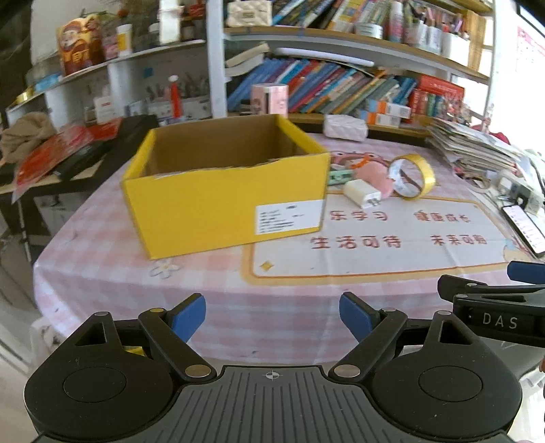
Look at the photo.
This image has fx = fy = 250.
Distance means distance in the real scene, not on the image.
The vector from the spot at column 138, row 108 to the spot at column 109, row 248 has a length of 29.9 inches.
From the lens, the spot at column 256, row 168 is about 10.4 inches away.
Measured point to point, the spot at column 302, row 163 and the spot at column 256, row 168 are 2.1 inches apart.
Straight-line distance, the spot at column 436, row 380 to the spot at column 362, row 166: 17.4 inches.
